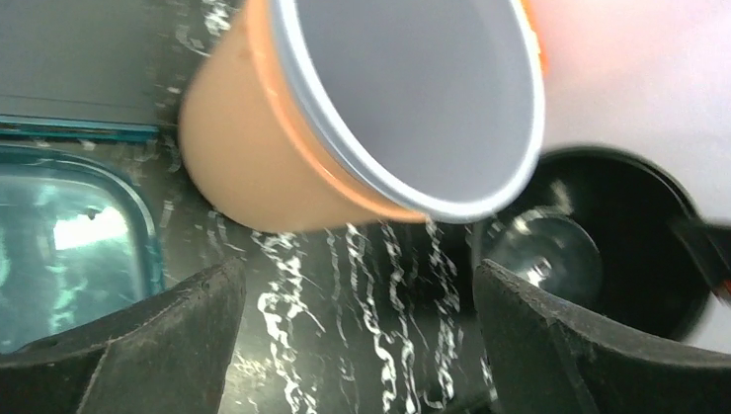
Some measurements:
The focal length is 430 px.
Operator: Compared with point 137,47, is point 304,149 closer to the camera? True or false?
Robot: true
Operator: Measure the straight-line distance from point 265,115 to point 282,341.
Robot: 29.9 centimetres
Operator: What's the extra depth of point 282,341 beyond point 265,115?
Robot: 21.2 centimetres
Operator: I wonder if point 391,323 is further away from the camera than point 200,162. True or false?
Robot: true
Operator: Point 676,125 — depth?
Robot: 67.0 centimetres
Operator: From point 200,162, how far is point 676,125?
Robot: 70.7 centimetres
